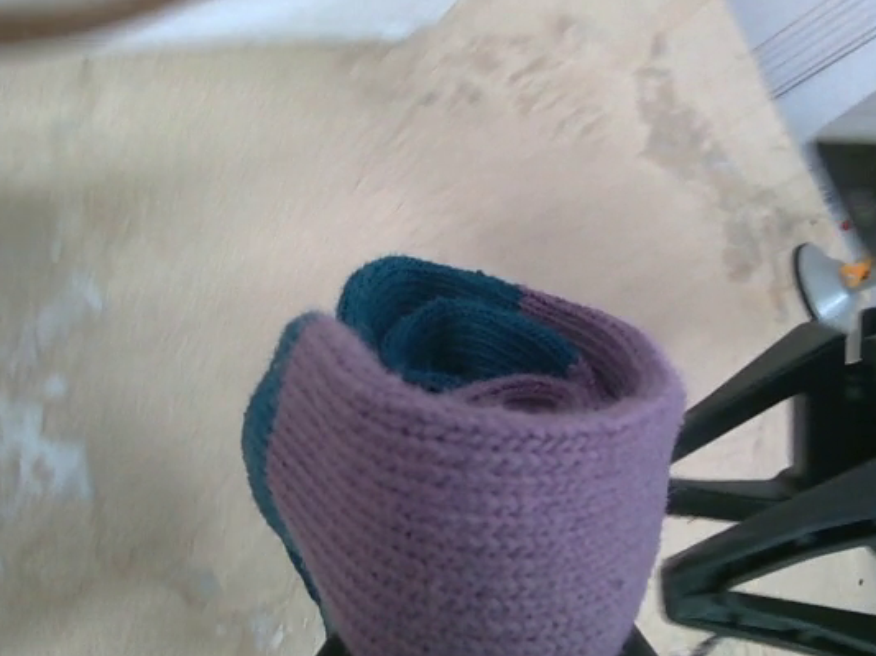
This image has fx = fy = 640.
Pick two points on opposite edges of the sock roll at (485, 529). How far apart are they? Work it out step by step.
True size: about 4.9 cm
Edges: (244, 449), (646, 583)
Apparent size = sqrt((646 - 244)^2 + (583 - 449)^2) = 424 px
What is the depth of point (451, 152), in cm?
26.1
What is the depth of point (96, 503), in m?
0.15
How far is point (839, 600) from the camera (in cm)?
35.4
